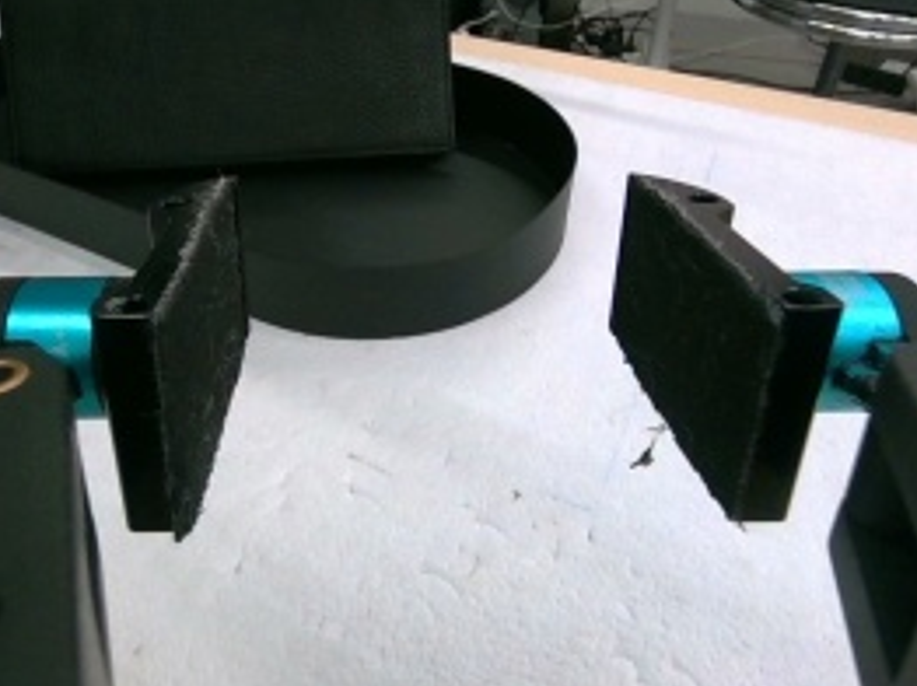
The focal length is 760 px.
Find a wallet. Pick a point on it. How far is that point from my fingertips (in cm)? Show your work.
Where the fingertips would meet: pixel (430, 320), depth ≈ 11.2 cm
Wallet: pixel (215, 54), depth ≈ 31.2 cm
Ahead = object depth − fingertip depth = 31.2 − 11.2 = 20.0 cm
Right of the fingertips ≈ -7.2 cm
Down from the fingertips ≈ -9.7 cm
Straight-line distance = √(ahead² + right² + down²) = √(20.0² + (-7.2)² + (-9.7)²) = 23.4 cm
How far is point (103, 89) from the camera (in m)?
0.31
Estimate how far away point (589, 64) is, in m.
0.44
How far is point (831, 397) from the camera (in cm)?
8.3
